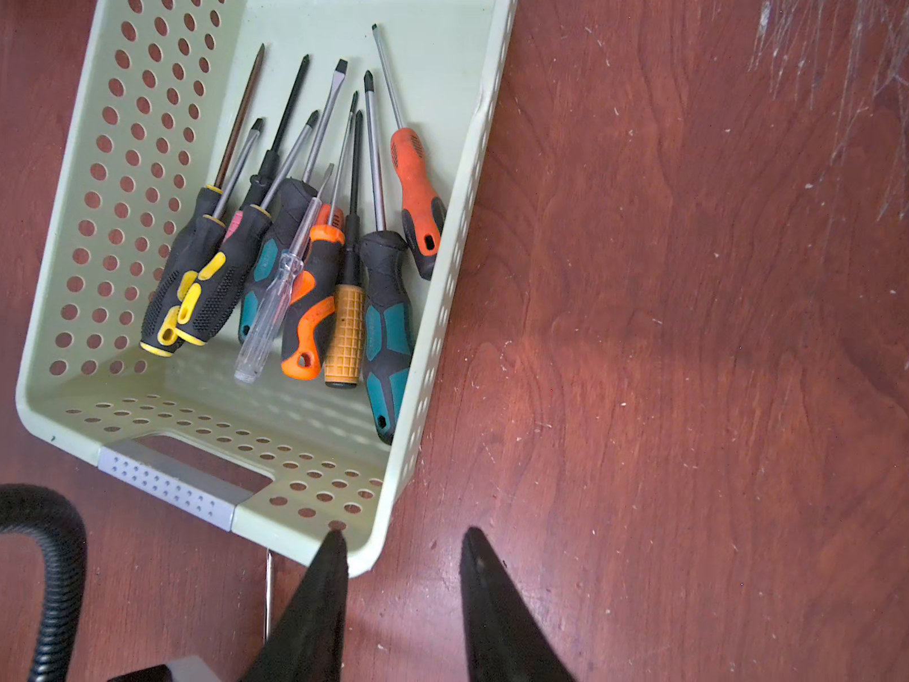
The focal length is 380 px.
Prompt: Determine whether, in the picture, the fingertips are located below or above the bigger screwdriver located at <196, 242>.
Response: In the picture, the fingertips are below the bigger screwdriver located at <196, 242>.

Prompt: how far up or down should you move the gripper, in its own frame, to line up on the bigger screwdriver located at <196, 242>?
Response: The gripper should go 3 centimetres up.

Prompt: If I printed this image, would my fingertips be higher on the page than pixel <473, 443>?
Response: Nope.

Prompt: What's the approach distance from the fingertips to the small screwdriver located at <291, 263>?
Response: About 16 centimetres along the axis.

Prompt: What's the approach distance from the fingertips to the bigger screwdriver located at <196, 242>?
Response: About 17 centimetres along the axis.

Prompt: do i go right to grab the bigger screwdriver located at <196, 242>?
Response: Nope

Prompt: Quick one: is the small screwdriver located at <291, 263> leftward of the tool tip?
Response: Yep

